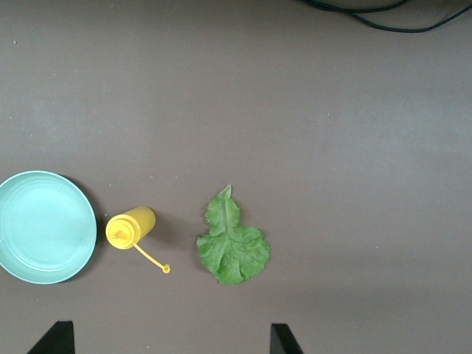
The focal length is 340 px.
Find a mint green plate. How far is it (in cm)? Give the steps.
Location: (41, 228)
Opposite edges: (40, 170), (40, 283)
Apparent span = 283 - 170 = 113 px
Real span ~ 19.7 cm
Distance = focal length * real span / apparent span = 340 * 19.7 / 113 = 59.3 cm
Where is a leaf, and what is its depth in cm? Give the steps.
Location: (234, 251)
Opposite edges: (207, 211), (251, 277)
Apparent span = sqrt((251 - 207)**2 + (277 - 211)**2) = 79 px
Real span ~ 13.9 cm
Distance = focal length * real span / apparent span = 340 * 13.9 / 79 = 59.8 cm
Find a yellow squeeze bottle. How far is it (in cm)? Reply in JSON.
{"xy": [129, 227], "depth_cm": 44.0}
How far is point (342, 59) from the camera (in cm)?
54.9
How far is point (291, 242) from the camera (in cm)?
58.6
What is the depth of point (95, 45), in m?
0.561
